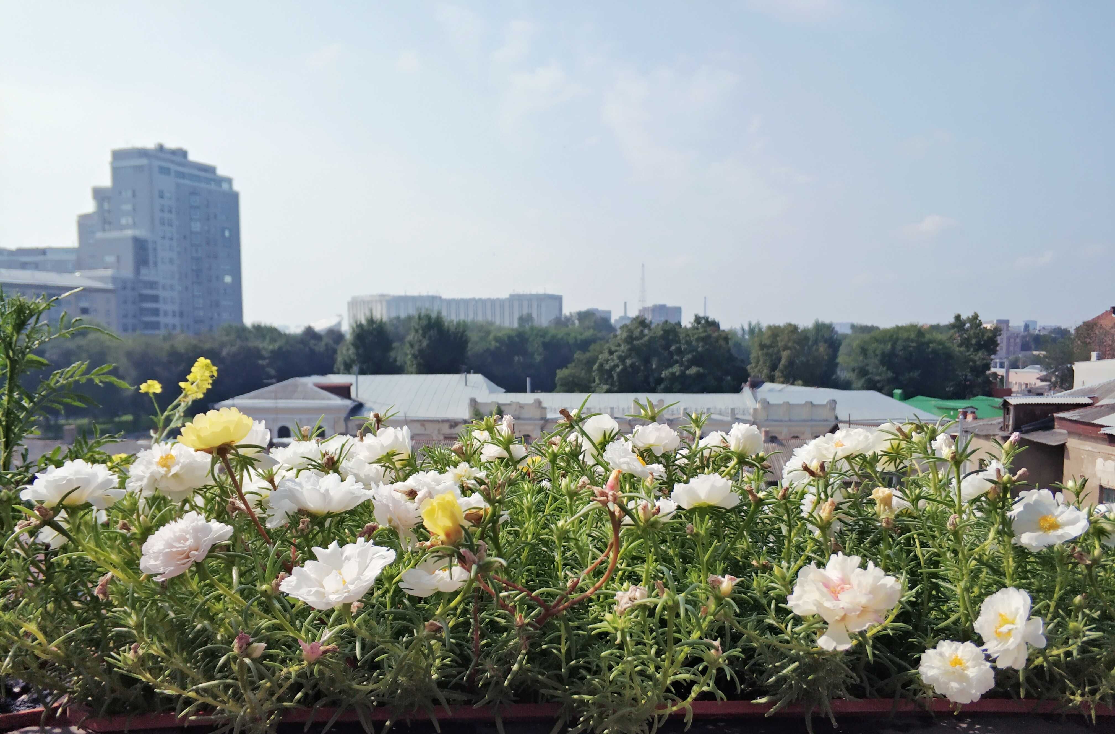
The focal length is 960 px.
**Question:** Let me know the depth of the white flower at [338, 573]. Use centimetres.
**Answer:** Around 40.4 centimetres.

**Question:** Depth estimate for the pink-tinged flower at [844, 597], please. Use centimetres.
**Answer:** The depth is 40.3 centimetres.

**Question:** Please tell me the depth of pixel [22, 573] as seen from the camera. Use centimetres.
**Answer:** About 41.2 centimetres.

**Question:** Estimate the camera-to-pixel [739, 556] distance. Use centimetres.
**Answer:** It's roughly 41.7 centimetres from the lens.

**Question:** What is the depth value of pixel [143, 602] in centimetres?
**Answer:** About 41.0 centimetres from the camera.

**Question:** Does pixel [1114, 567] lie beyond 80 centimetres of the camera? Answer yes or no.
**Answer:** No

